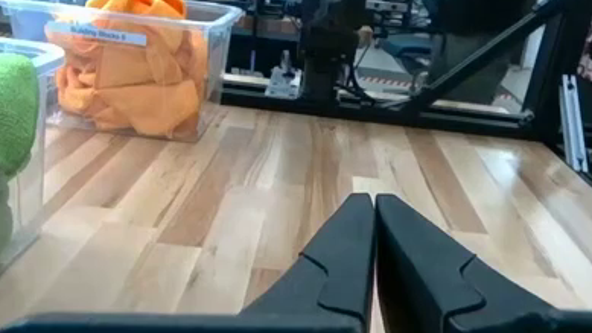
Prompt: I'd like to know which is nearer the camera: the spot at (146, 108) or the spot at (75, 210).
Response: the spot at (75, 210)

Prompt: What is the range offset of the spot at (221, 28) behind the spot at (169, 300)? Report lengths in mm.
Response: about 211 mm

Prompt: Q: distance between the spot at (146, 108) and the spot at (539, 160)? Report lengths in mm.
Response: about 537 mm

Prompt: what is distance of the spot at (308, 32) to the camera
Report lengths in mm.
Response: about 705 mm

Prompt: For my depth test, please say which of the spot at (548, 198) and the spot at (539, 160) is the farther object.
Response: the spot at (539, 160)

